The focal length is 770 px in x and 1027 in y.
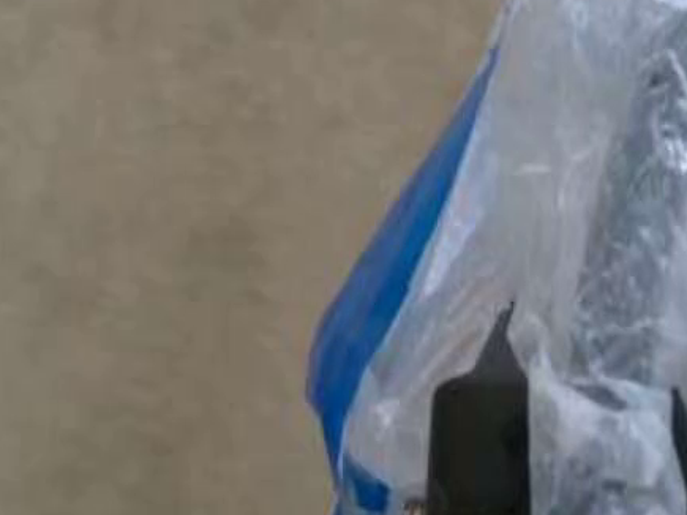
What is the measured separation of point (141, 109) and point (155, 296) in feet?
0.340

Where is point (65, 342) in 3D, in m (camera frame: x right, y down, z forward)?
(-0.151, 0.037, 0.461)

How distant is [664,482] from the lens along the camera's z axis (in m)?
0.095

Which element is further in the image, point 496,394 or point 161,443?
point 161,443

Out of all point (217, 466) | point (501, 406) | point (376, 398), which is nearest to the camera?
point (501, 406)

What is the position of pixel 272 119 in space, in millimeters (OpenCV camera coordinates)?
(-41, -64, 515)

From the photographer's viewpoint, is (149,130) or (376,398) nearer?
(376,398)

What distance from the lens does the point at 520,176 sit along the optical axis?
0.132 meters

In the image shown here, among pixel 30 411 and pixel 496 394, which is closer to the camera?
pixel 496 394

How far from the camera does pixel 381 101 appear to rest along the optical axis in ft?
1.690

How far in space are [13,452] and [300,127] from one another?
21.6 cm

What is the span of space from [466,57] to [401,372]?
0.393 meters

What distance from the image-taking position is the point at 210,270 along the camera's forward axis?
1.551 ft

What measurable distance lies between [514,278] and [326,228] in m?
0.347

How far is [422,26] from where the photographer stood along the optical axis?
540mm

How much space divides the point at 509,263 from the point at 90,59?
456mm

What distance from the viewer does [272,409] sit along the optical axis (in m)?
0.434

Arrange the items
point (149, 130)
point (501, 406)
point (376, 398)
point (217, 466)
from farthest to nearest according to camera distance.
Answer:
1. point (149, 130)
2. point (217, 466)
3. point (376, 398)
4. point (501, 406)

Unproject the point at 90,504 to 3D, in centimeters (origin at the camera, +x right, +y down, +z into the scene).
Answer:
(-12.8, 9.7, 42.0)

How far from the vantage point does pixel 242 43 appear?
1.775 feet

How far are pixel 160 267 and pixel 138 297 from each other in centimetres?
1.8

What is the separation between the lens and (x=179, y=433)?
0.433m

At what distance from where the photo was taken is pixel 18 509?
16.64 inches
